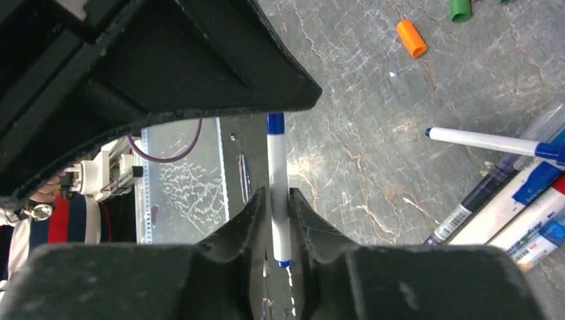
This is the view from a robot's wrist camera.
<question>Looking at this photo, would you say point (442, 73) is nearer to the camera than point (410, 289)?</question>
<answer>no</answer>
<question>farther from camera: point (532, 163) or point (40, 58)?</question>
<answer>Point (532, 163) is further away.</answer>
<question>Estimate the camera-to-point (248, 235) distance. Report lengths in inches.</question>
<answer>It's about 3.4 inches away.</answer>
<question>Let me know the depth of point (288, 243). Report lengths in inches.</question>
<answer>Roughly 5.9 inches.</answer>
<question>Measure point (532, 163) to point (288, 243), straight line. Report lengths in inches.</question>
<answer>Roughly 6.1 inches in a straight line.</answer>
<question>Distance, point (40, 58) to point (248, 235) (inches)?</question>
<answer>It comes to 2.8 inches.</answer>
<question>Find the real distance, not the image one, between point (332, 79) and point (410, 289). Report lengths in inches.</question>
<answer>It comes to 11.5 inches.</answer>
